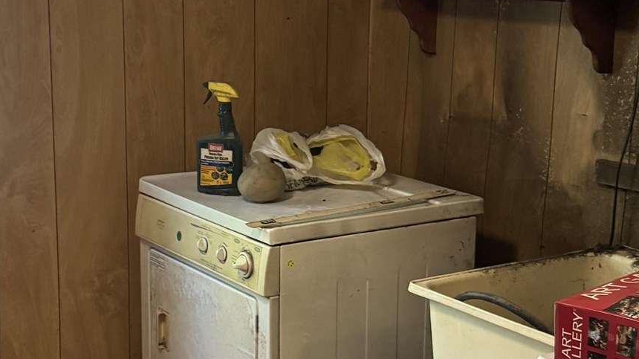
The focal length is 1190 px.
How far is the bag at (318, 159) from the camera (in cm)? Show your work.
Opposite edges: (251, 155), (380, 150)
True span: about 34.3 cm
Span in pixels = sqrt((380 - 251)^2 + (155 - 150)^2) = 129 px
Depth = focal length * true span / span in pixels = 1190 * 34.3 / 129 = 316.4 cm
